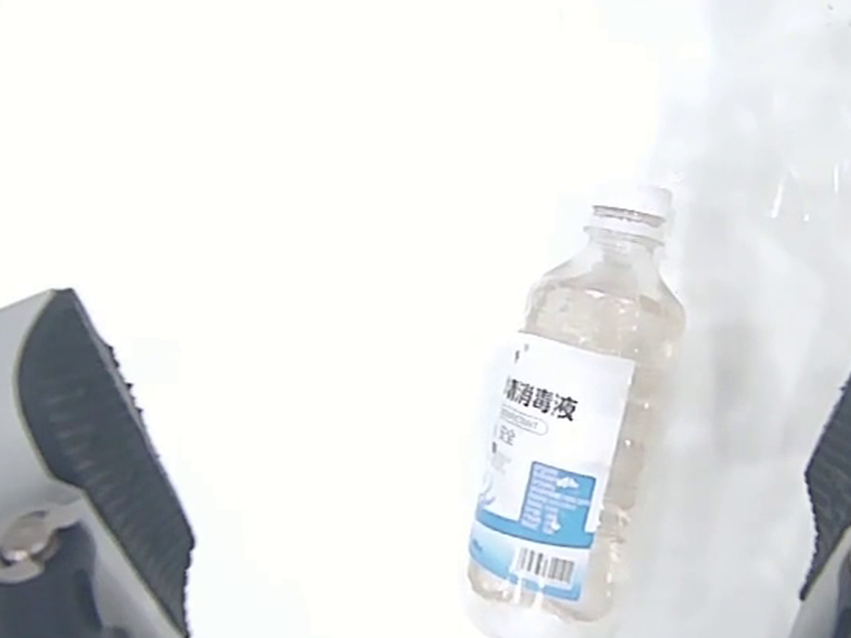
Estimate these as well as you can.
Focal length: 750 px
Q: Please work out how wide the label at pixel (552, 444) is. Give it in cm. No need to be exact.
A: 5cm
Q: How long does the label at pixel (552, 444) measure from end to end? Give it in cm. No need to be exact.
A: 9cm
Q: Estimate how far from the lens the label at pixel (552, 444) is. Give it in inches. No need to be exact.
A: 11in
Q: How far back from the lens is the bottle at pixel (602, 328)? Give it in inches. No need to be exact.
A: 11in
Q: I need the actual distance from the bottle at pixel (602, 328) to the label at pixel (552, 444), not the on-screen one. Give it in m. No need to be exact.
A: 0.05m
